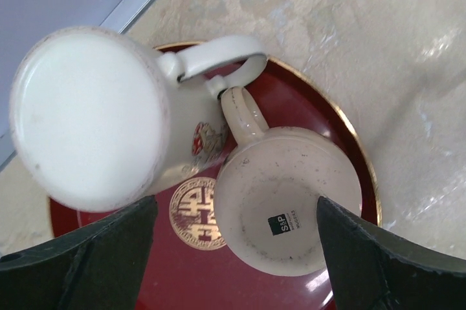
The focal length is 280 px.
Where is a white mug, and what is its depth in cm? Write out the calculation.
Location: (286, 168)
Edges: (232, 251), (306, 129)
Size in pixels = sqrt((306 - 232)^2 + (251 - 129)^2) = 143 px
True size ≈ 8.3 cm
Distance from the camera = focal length * true size / size in pixels = 280 * 8.3 / 143 = 16.3 cm
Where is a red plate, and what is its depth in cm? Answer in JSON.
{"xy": [198, 278], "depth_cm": 27.2}
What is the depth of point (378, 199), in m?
0.21
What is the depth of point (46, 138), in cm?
14.6
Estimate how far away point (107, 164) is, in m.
0.14
